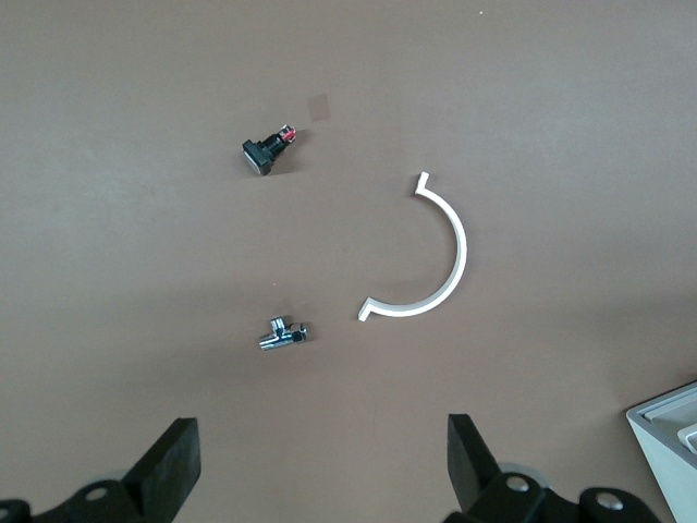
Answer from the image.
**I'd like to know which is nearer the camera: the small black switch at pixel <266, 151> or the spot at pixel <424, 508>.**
The small black switch at pixel <266, 151>

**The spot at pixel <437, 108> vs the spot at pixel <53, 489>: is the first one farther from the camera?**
No

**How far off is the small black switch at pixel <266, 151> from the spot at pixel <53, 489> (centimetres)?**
Approx. 56.2 cm

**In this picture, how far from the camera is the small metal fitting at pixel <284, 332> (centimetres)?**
Approx. 53.3 cm

